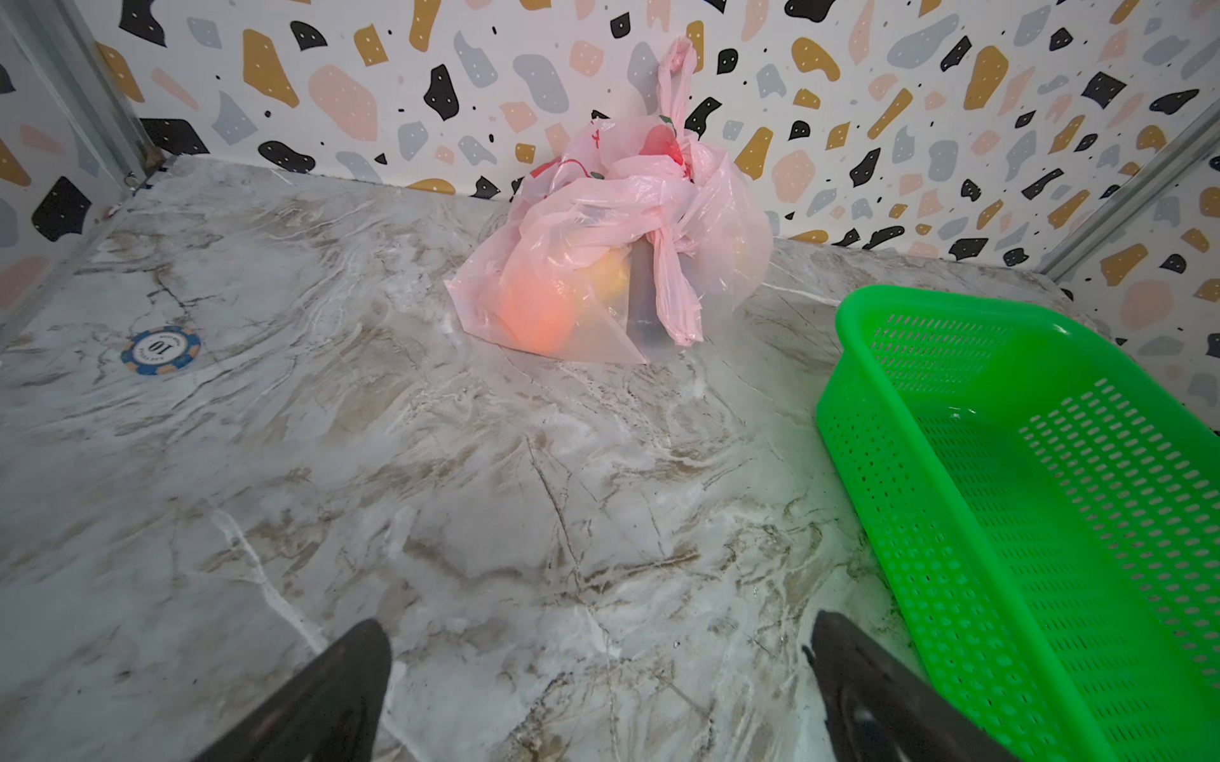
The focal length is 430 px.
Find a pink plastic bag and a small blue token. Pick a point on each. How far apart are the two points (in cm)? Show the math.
Pink plastic bag: at (629, 252), depth ≈ 34.3 cm
Small blue token: at (162, 350), depth ≈ 28.7 cm
Difference across the image ≈ 32.5 cm
Depth difference = 34.3 − 28.7 = 5.6 cm
Distance = √(difference across the image² + depth difference²) = √(32.5² + 5.6²) = 33.0 cm
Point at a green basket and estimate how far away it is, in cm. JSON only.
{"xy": [1031, 472], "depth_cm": 39.0}
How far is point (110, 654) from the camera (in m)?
0.198
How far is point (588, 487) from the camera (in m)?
0.295
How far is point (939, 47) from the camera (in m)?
0.445
